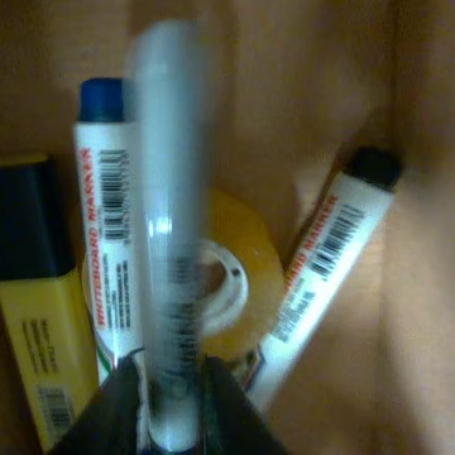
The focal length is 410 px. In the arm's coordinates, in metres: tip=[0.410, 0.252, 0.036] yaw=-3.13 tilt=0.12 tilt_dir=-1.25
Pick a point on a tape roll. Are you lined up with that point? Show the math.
Tape roll: at (240, 302)
Where the gripper would land: (172, 376)
Offset right in the image ~ 0.018 m
Offset up in the image ~ 0.006 m
Image right, in the arm's axes = (cos(yaw), sin(yaw)) = (cos(-3.13), sin(-3.13)) = (-1.000, -0.012)
Image up, in the arm's axes = (-sin(yaw), cos(yaw)) = (0.012, -1.000)
Move = offset right * image right + offset up * image up = 0.018 * (-1.000, -0.012) + 0.006 * (0.012, -1.000) = (-0.018, -0.006) m
Target = tip + move = (0.410, 0.252) + (-0.018, -0.006) = (0.392, 0.246) m
Distance to move = sqrt((-0.018)**2 + (-0.006)**2) = 0.019 m
Lined up (within 0.02 m)? 0.019 < 0.02, so yes
